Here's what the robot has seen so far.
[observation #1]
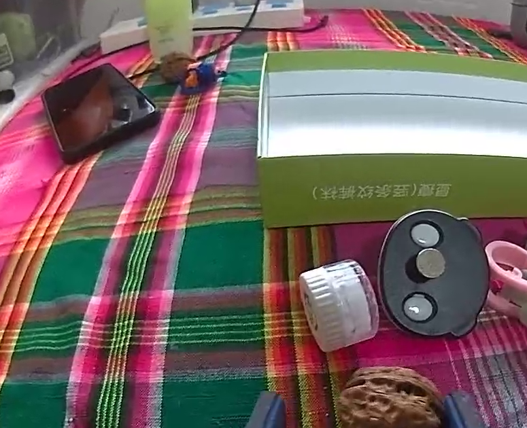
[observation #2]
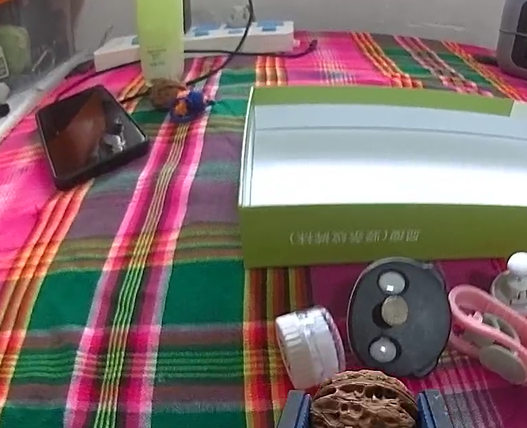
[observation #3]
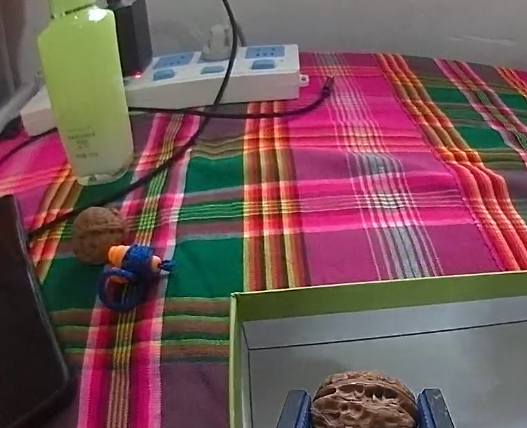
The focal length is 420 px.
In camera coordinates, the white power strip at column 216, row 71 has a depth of 13.2 inches.
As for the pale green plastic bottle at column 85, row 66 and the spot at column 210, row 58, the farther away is the spot at column 210, row 58.
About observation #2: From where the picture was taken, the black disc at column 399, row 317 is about 5.5 inches away.
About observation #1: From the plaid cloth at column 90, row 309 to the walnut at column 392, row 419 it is 5.0 inches.
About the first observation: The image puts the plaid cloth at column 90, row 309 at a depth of 6.4 inches.
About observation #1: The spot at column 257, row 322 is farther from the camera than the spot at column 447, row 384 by 1.2 inches.
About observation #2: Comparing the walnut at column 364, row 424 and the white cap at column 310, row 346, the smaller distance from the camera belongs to the walnut.
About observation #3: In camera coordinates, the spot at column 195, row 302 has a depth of 7.2 inches.
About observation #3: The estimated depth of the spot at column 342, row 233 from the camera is 8.2 inches.
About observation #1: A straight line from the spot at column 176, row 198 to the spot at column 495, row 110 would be 9.0 inches long.
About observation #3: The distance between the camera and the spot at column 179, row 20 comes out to 18.6 inches.
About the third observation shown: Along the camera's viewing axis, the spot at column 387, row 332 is 6.1 inches out.
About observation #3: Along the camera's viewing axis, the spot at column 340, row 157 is 10.3 inches out.
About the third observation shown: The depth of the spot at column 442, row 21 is 18.5 inches.
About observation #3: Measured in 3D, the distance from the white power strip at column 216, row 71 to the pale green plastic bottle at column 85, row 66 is 5.2 inches.
